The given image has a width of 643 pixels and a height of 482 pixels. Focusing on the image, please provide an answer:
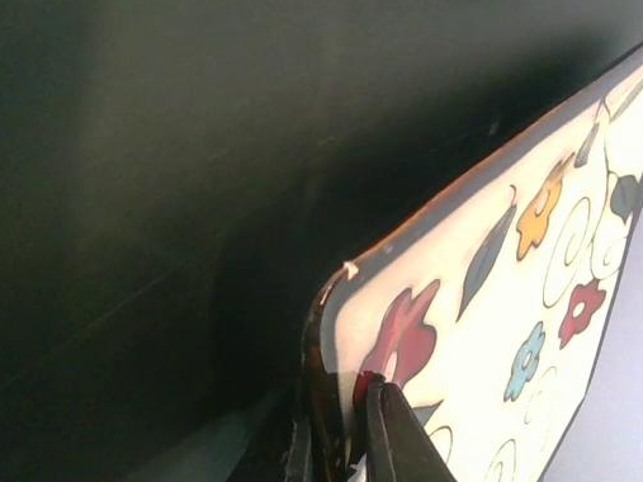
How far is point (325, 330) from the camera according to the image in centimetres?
7.7

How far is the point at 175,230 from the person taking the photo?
0.075m

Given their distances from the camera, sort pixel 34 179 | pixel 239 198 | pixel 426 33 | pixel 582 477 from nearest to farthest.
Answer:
pixel 34 179, pixel 239 198, pixel 426 33, pixel 582 477

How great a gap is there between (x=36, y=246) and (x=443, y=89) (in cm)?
9.0

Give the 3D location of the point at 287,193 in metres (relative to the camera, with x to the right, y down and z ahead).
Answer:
(-0.006, -0.009, 0.089)

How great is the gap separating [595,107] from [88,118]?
14.9cm

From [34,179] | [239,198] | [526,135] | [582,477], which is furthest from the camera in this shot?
[582,477]

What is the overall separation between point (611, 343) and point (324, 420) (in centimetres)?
40.7

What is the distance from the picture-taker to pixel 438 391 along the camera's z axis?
0.136m

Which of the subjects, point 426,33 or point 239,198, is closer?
point 239,198

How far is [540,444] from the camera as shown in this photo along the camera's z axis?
0.247 metres

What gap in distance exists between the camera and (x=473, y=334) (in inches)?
5.63

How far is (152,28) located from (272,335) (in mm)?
59

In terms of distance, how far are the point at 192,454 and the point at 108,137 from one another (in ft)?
0.202

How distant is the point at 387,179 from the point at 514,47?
0.191 feet

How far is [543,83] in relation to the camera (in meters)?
0.155

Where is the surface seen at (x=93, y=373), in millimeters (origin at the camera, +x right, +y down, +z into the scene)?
(-34, 19, 73)

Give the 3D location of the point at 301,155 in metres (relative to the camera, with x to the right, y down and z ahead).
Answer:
(-0.004, -0.015, 0.089)

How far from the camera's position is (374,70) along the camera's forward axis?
0.313 ft

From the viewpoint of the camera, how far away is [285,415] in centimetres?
7.7

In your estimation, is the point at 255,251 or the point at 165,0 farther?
the point at 255,251

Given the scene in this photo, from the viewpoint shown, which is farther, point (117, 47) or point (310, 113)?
point (310, 113)

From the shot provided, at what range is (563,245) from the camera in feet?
0.604
